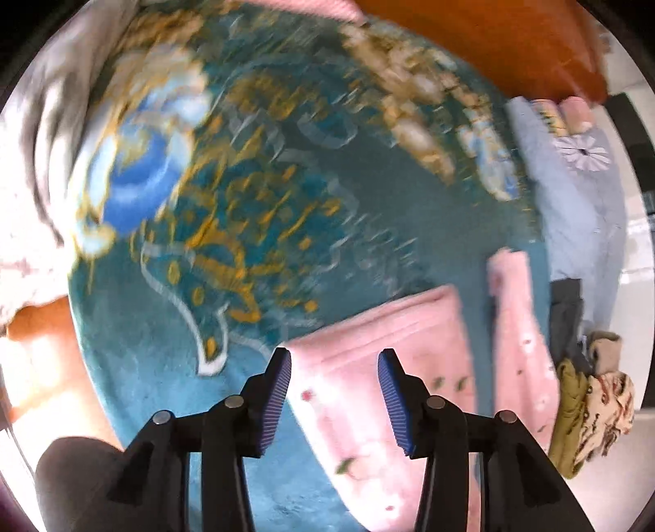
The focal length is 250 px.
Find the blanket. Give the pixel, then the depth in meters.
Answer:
(245,213), 0.150 meters

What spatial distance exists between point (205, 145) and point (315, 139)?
3.53 inches

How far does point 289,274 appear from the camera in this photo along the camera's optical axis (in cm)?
16.0

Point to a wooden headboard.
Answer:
[491, 36]

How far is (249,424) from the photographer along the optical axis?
68 millimetres

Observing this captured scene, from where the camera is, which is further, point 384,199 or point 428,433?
point 384,199

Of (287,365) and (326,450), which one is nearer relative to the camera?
(287,365)

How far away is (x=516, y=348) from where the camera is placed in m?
0.258

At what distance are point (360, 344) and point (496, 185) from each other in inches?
14.51

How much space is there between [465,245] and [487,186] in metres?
0.151

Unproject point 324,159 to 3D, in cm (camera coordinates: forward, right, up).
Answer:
(18.4, -0.6, 10.3)

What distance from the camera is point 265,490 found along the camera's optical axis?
13.2cm

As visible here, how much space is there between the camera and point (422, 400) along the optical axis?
78 millimetres

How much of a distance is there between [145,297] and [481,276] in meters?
0.327

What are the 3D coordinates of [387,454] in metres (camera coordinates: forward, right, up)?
(0.170, 0.046, -0.136)

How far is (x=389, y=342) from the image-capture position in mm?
184

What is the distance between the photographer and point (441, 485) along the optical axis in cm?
4.1

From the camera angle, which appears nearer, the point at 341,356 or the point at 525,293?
the point at 341,356

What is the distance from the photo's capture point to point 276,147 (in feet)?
0.543
